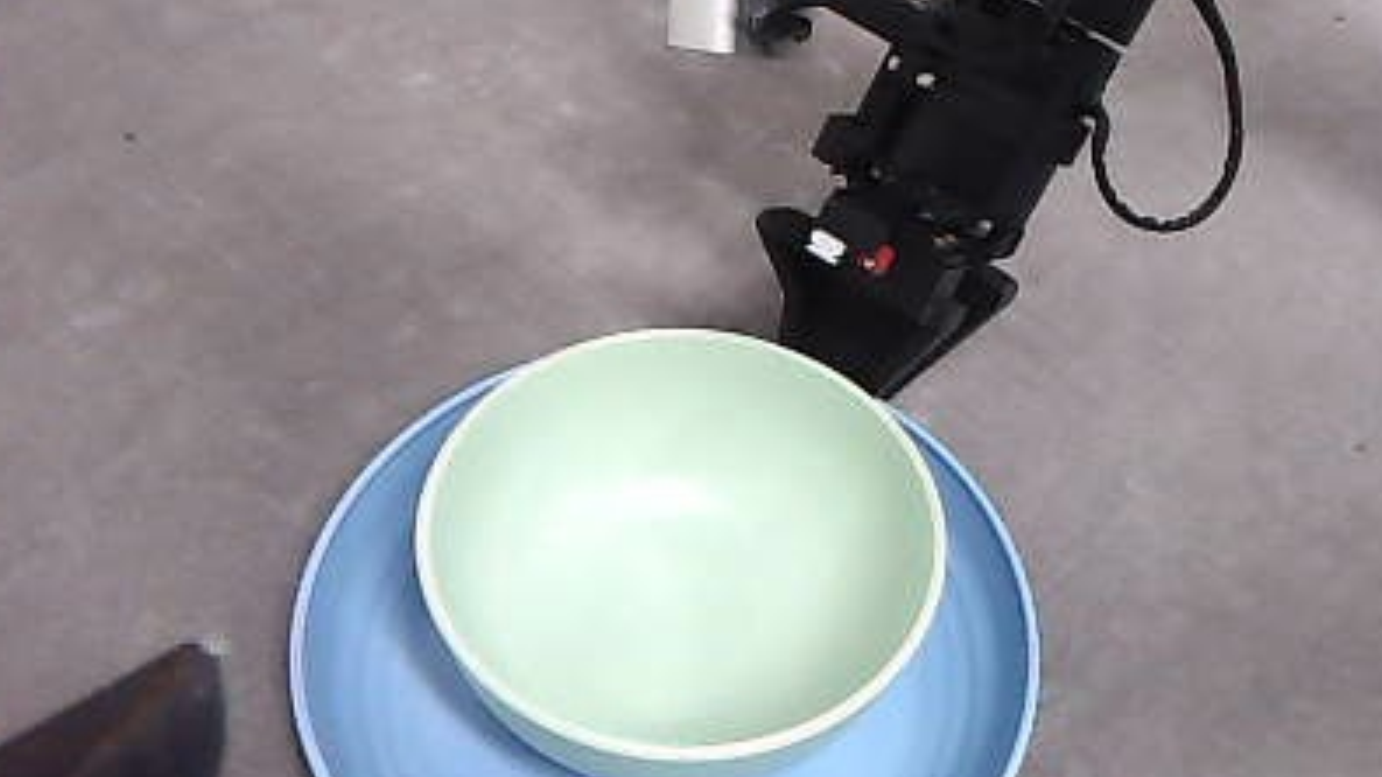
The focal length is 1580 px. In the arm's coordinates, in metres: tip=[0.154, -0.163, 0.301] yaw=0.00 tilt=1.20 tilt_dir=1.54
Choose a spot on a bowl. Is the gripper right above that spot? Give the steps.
Bowl: pixel (677, 551)
Going straight down, the gripper lands: below the image
Gap right in the image ≈ -0.023 m
Gap up in the image ≈ 0.231 m
Image right, in the arm's axes = (cos(yaw), sin(yaw)) = (cos(0.00), sin(0.00)) = (1.000, 0.000)
Image up, in the arm's axes = (-sin(yaw), cos(yaw)) = (0.000, 1.000)
Move = gap right × image right + gap up × image up = -0.023 × (1.000, 0.000) + 0.231 × (0.000, 1.000) = (-0.023, 0.231) m
Goal = tip + move = (0.154, -0.163) + (-0.023, 0.231) = (0.131, 0.068) m
Length of the move = √((-0.023)² + 0.231²) = 0.232 m
Lined up (within 0.02 m)? 0.232 ≥ 0.02, so no
